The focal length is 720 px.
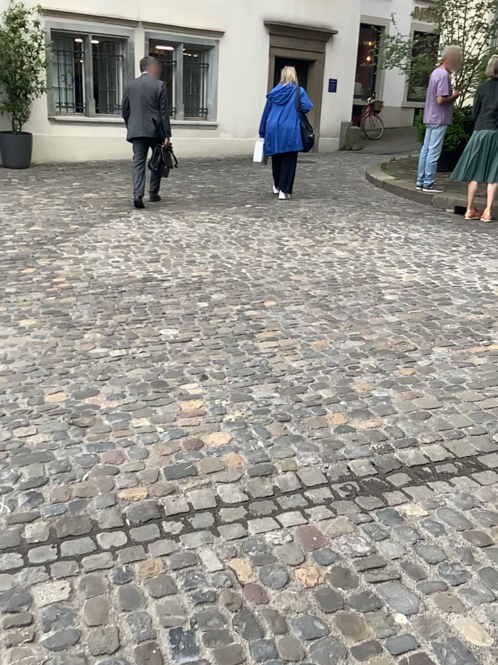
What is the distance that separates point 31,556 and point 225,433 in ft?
3.31

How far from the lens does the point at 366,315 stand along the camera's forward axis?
4490mm

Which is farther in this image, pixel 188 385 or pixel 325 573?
pixel 188 385

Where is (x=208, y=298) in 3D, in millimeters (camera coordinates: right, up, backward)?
(-269, 225, -4809)

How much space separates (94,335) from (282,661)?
104 inches

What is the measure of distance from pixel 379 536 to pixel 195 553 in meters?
0.60

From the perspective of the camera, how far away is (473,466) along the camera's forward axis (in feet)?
9.04

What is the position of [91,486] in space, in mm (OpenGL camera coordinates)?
(-572, -559, -2586)

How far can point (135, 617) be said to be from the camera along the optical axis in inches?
76.1

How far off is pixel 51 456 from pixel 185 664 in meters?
1.24

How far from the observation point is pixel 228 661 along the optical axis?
70.1 inches

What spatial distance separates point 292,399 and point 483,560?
130 cm

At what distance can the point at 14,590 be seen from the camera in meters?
2.04

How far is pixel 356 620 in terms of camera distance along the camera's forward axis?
1919mm

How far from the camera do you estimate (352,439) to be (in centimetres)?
295

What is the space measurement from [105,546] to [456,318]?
9.50 ft

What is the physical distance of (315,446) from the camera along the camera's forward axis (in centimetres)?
289

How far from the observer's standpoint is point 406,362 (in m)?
3.74

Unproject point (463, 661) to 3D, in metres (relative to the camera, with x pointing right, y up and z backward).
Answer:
(0.54, -0.82, -1.77)
